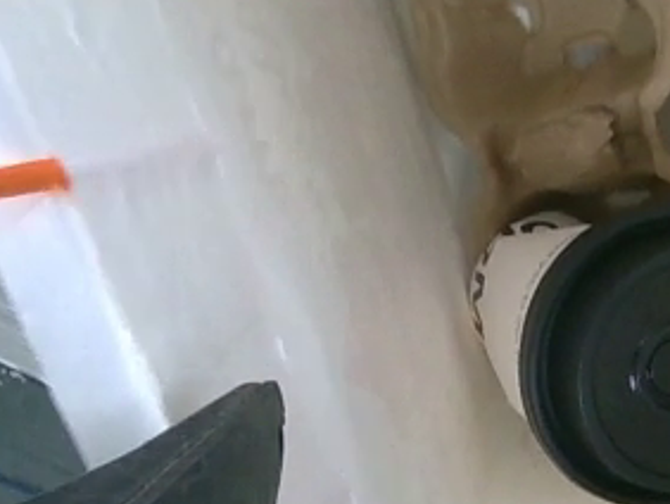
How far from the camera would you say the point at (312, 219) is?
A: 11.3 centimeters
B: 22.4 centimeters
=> B
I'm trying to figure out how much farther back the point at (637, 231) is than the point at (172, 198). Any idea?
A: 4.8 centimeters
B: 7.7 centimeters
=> B
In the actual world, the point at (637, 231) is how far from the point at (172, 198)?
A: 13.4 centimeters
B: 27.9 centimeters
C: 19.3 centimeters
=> A
